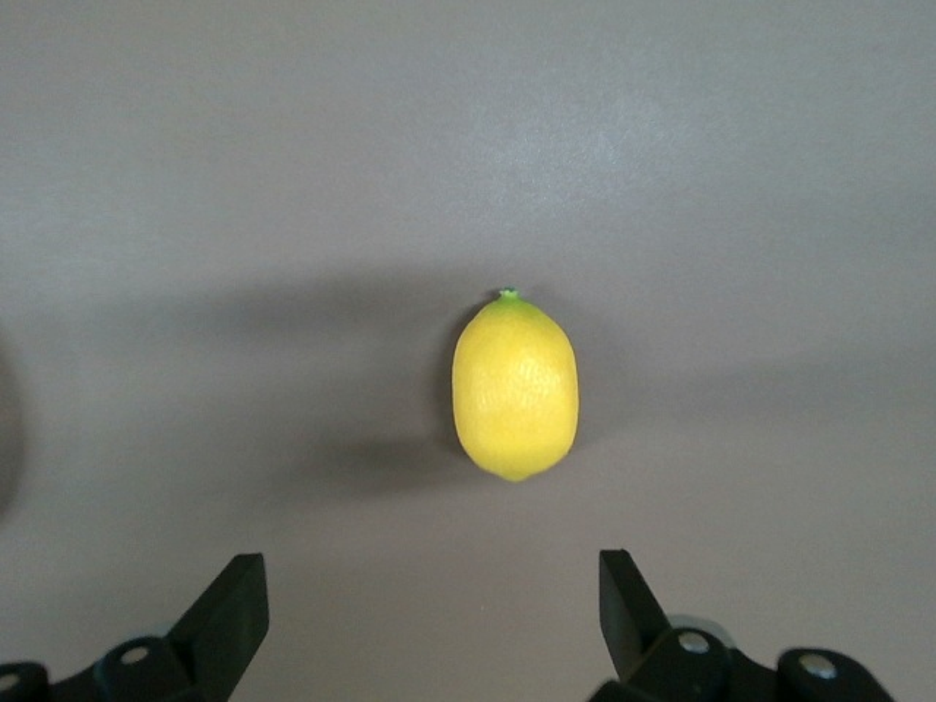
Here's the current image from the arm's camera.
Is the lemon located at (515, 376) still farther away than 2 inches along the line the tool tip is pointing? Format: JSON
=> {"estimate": true}
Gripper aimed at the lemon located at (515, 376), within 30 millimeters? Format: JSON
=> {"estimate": false}
